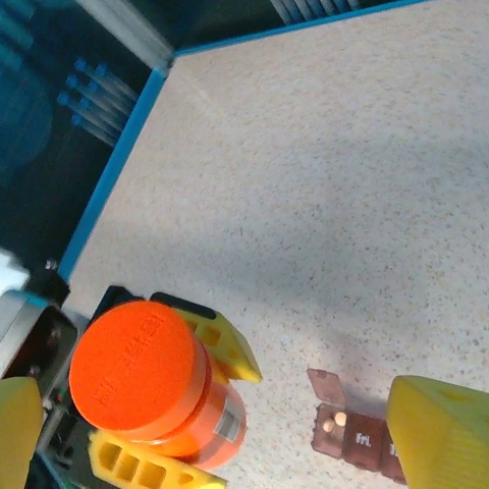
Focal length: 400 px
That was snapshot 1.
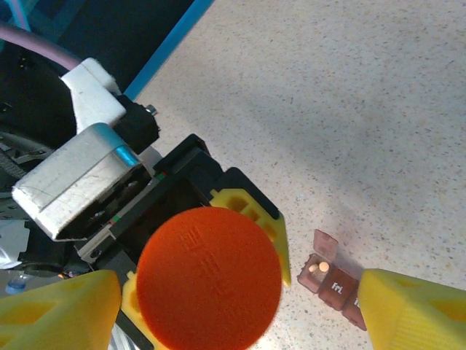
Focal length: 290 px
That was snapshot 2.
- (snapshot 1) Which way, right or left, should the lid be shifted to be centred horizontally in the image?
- right
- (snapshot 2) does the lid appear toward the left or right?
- right
